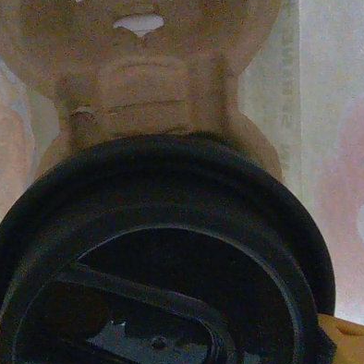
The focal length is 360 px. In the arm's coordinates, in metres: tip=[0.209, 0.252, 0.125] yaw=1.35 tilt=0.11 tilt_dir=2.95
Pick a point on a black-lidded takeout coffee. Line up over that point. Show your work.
Black-lidded takeout coffee: at (155, 286)
Where the gripper would land: (161, 336)
Gap right in the picture: about 0.000 m
Gap up in the picture: about 0.023 m
Picture right, in the arm's axes = (cos(yaw), sin(yaw)) = (cos(1.35), sin(1.35)) = (0.219, 0.976)
Picture up, in the arm's axes = (-sin(yaw), cos(yaw)) = (-0.976, 0.219)
Move = gap right * picture right + gap up * picture up = 0.000 * (0.219, 0.976) + 0.023 * (-0.976, 0.219) = (-0.022, 0.005) m
Target = tip + move = (0.209, 0.252) + (-0.022, 0.005) = (0.187, 0.257) m
Distance to move = sqrt((-0.022)^2 + 0.005^2) = 0.023 m
Lined up before the move (within 0.02 m)? 0.023 >= 0.02, so no
